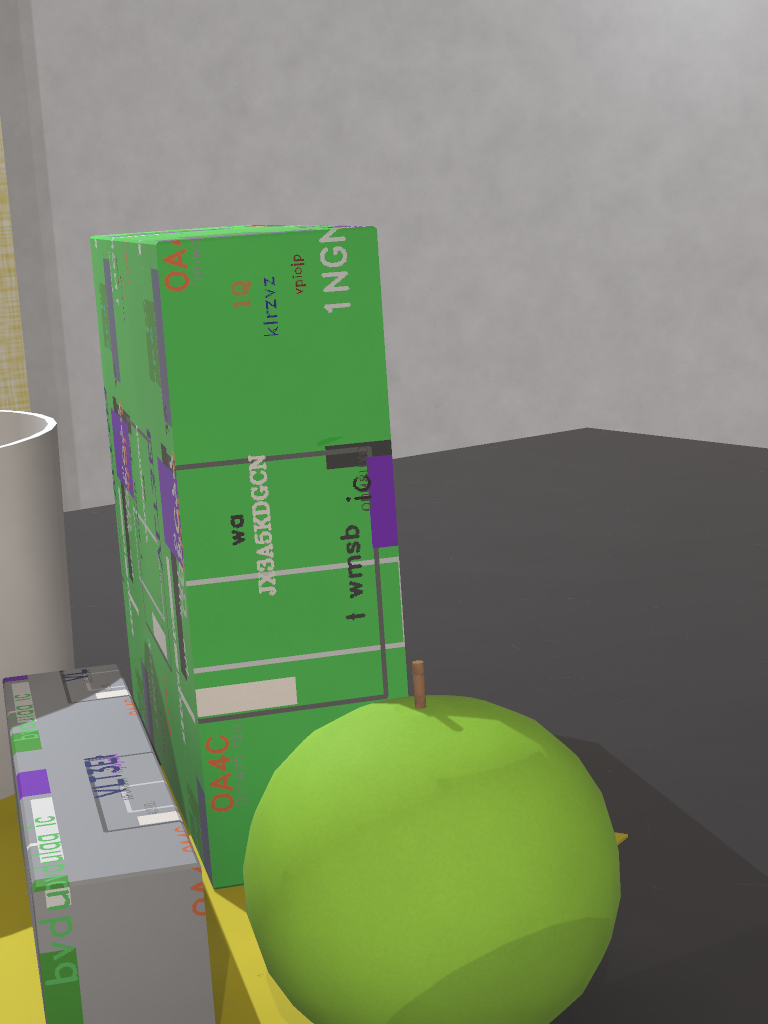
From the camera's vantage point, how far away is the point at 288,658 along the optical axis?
19.43 inches

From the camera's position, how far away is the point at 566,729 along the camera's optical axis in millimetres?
626

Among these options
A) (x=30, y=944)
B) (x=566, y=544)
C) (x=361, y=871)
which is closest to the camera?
(x=361, y=871)

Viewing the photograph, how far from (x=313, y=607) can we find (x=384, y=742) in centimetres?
12.0

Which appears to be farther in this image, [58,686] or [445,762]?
[58,686]

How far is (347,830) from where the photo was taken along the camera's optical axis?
36.5cm

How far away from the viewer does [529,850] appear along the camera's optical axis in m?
0.363

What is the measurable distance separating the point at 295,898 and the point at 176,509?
14.7 cm

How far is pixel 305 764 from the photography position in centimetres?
38.3

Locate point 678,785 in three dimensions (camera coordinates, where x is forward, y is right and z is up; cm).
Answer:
(56.1, 9.2, -8.6)

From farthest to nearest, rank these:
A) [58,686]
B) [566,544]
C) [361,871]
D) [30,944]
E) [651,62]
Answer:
[651,62], [566,544], [58,686], [30,944], [361,871]

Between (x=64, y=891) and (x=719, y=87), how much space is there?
2699 mm

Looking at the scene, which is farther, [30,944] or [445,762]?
[30,944]

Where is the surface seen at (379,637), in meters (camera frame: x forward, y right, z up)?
(0.499, -0.001, -0.035)

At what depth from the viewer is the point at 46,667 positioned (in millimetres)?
611

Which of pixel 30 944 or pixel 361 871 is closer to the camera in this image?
pixel 361 871

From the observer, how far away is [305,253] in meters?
0.477

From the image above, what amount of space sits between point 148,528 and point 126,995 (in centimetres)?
19.8

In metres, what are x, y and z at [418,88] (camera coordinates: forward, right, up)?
(3.053, 0.059, 0.723)

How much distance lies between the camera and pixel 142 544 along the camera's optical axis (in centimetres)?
59.3

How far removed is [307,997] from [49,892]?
6.2 centimetres

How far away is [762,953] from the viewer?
1.435ft

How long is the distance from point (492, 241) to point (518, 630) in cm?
235.6
